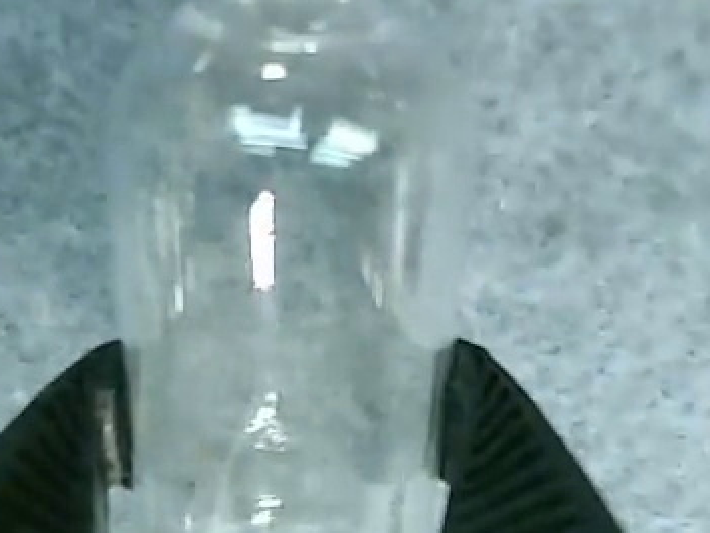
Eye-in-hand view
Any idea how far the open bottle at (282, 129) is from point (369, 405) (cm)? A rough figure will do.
About 4 cm

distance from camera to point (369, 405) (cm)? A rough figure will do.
About 13 cm

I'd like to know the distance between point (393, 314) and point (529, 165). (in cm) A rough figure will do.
About 3 cm

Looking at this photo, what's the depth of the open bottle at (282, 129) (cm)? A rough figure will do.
About 11 cm

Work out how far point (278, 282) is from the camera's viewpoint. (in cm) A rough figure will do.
About 12 cm

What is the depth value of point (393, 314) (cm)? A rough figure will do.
About 13 cm

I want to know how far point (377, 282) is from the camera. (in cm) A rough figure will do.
About 12 cm

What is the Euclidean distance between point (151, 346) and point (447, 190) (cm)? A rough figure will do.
About 5 cm

